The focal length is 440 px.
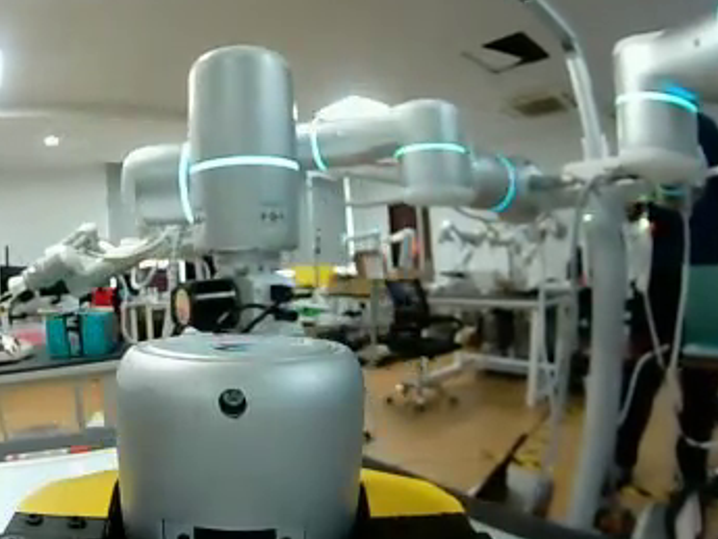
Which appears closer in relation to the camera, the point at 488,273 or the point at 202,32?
the point at 202,32

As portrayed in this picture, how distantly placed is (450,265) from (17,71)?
388.4 cm

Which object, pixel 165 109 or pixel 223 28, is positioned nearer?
pixel 223 28

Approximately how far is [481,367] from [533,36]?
2756 millimetres

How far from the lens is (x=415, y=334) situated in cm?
340.0

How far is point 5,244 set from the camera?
3.476m

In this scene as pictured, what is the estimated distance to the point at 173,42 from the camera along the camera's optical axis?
8.383ft

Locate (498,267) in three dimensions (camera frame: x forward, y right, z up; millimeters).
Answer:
(3786, 1248, 25)

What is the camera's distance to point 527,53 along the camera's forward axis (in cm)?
307.3

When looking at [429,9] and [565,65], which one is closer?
[429,9]

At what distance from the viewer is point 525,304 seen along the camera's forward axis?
2.962 m

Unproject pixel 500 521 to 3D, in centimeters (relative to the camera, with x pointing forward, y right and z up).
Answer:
(39.9, 16.6, -25.8)

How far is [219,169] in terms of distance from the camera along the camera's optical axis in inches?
13.46

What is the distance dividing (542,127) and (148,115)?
4.190 m

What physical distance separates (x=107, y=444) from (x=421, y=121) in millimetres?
744

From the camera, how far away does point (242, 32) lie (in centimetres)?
260.3

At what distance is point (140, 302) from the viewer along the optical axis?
439.4 cm
